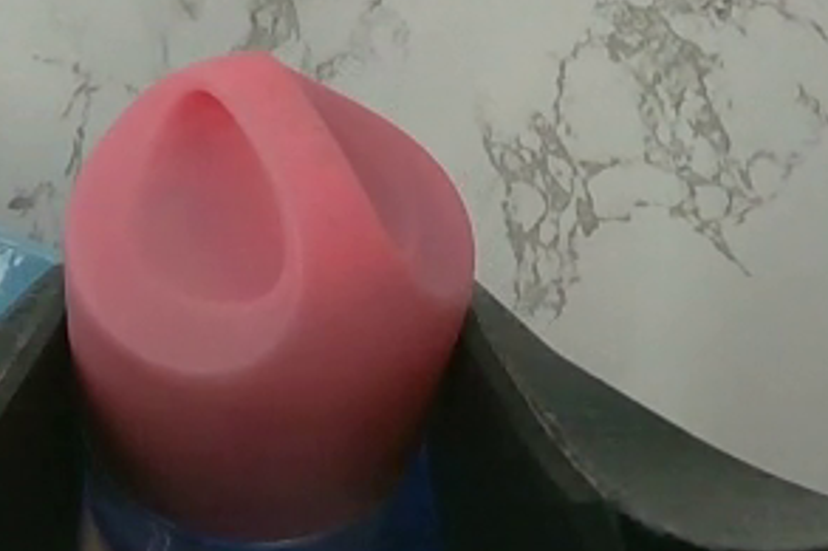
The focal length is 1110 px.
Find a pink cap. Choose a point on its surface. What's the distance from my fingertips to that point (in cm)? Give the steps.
Where the fingertips would meet: pixel (260, 297), depth: about 14.9 cm
Pink cap: pixel (269, 252), depth: about 10.6 cm
Ahead = object depth - fingertip depth = 10.6 - 14.9 = -4.3 cm
Right of the fingertips: about 0.1 cm
Down from the fingertips: about -1.0 cm
Total distance = sqrt(ahead^2 + right^2 + down^2) = sqrt((-4.3)^2 + 0.1^2 + (-1.0)^2) = 4.4 cm
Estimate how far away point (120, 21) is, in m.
0.276
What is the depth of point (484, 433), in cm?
10.5
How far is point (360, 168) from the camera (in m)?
0.113
